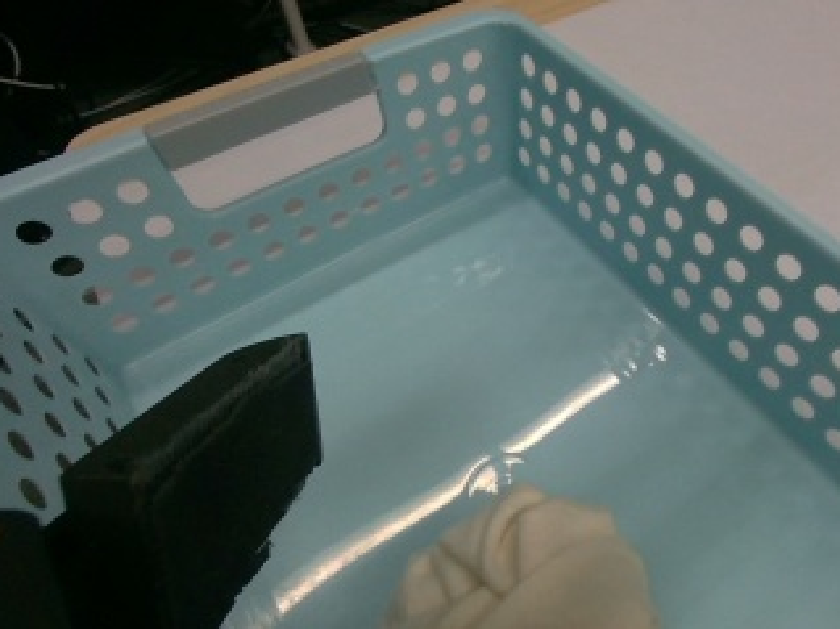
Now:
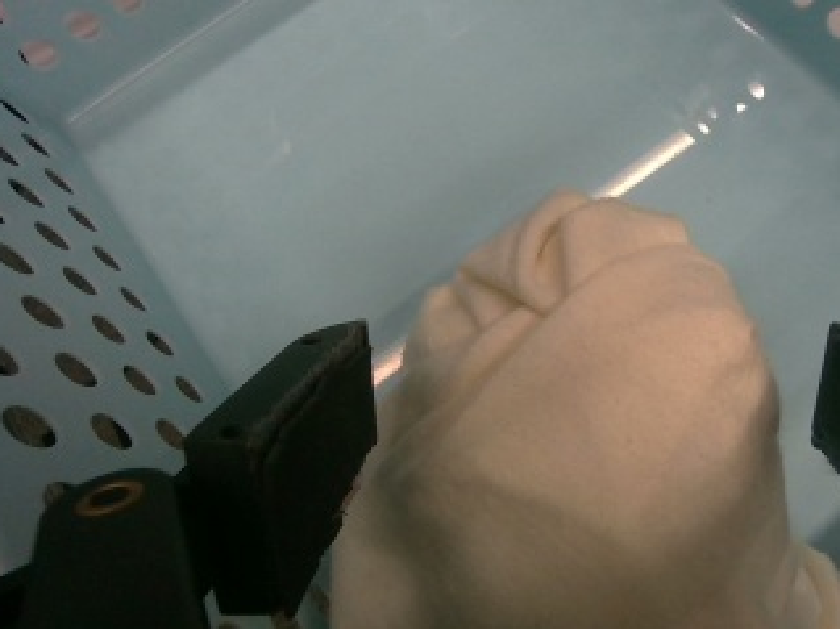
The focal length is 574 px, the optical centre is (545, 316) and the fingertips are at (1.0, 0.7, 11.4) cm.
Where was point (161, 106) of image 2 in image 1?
[206, 361]
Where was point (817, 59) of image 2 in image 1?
[698, 340]
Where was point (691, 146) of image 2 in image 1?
[617, 385]
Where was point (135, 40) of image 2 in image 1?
[200, 312]
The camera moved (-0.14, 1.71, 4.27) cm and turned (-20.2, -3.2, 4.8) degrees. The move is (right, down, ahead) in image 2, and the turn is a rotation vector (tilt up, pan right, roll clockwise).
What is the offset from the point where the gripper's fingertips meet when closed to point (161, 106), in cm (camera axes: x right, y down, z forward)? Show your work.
In image 1: (206, 361)
Lens distortion: small
With the camera's turn undone = (206, 361) rotated by (20.2, 3.2, -4.8) degrees = (236, 184)
Parallax in y = 184 - 106 = 78 px
Pixels from centre = 184 - 316 = -132 px
Depth = (focal length * move down - pixels from centre * move ahead) / parallax = (574 * 1.71 - (-132) * 4.27) / 78 = (981.54 - (-563.64)) / 78 = 1545.18 / 78 = 19.8 cm
Right of the camera: about -13.4 cm
Down from the camera: about -7.4 cm
Offset = (right, down, depth) - fingertips = (-13.4, -7.4, 19.8) - (1.0, 0.7, 11.4) = (-14.4, -8.1, 8.4) cm
Would closing now pinch that exact spot? no
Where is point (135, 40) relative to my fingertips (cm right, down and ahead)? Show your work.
In image 1: (200, 312)
Lens distortion: small
With the camera's turn undone = (200, 312) rotated by (20.2, 3.2, -4.8) degrees = (217, 134)
Parallax in y = 134 - 40 = 94 px
Pixels from centre = 134 - 316 = -182 px
Depth = (focal length * move down - pixels from centre * move ahead) / parallax = (574 * 1.71 - (-182) * 4.27) / 94 = (981.54 - (-777.14)) / 94 = 1758.68 / 94 = 18.7 cm
Right of the camera: about -13.5 cm
Down from the camera: about -9.1 cm
Offset = (right, down, depth) - fingertips = (-13.5, -9.1, 18.7) - (1.0, 0.7, 11.4) = (-14.5, -9.8, 7.3) cm
Would closing now pinch that exact spot? no
